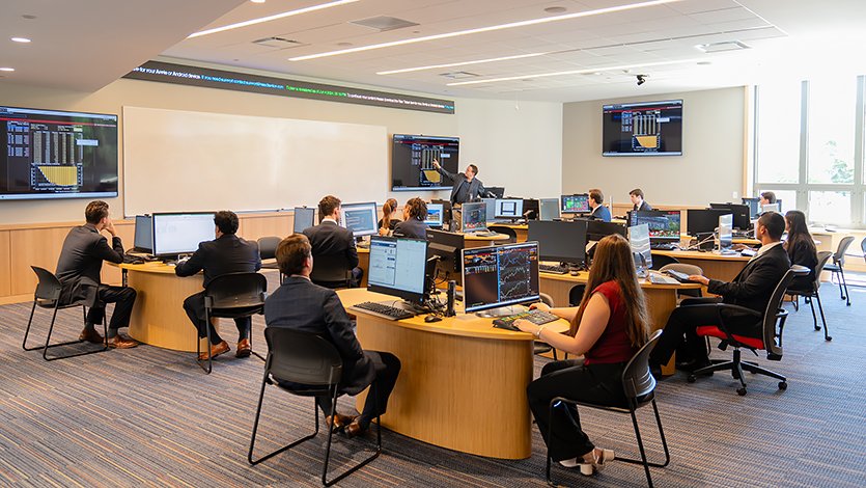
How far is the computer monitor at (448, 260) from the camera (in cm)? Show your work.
Edge pixels: (458, 233), (458, 285)
Physical size ≈ 35.9 cm
Size in pixels = 285 - 233 = 52 px
Focal length ≈ 610 px
Depth = focal length * physical size / size in pixels = 610 * 35.9 / 52 = 421.1 cm
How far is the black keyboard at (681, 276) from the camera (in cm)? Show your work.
Edge pixels: (660, 271), (694, 281)
Physical size ≈ 29.1 cm
Size in pixels = sqrt((694 - 660)^2 + (281 - 271)^2) = 35 px
Depth = focal length * physical size / size in pixels = 610 * 29.1 / 35 = 507.2 cm
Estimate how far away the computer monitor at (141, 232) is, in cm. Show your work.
Edge pixels: (143, 215), (143, 252)
Physical size ≈ 37.4 cm
Size in pixels = 252 - 215 = 37 px
Depth = focal length * physical size / size in pixels = 610 * 37.4 / 37 = 616.6 cm
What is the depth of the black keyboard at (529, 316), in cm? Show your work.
Edge pixels: (495, 327), (549, 313)
Physical size ≈ 32.5 cm
Size in pixels = sqrt((549 - 495)^2 + (327 - 313)^2) = 56 px
Depth = focal length * physical size / size in pixels = 610 * 32.5 / 56 = 354.0 cm
